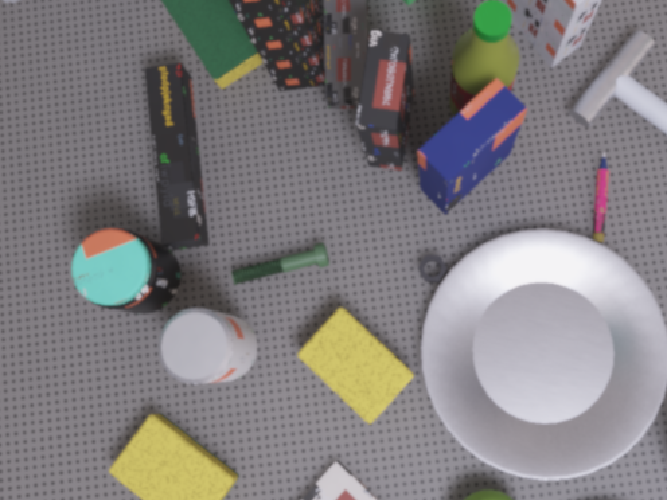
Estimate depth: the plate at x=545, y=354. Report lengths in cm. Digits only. 88.0
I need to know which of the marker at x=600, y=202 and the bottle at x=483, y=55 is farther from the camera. marker
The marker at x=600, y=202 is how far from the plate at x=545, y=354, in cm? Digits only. 16.2
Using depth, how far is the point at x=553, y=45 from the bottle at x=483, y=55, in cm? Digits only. 16.1
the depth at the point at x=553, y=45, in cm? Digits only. 86.7
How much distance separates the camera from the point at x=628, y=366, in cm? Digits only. 86.5
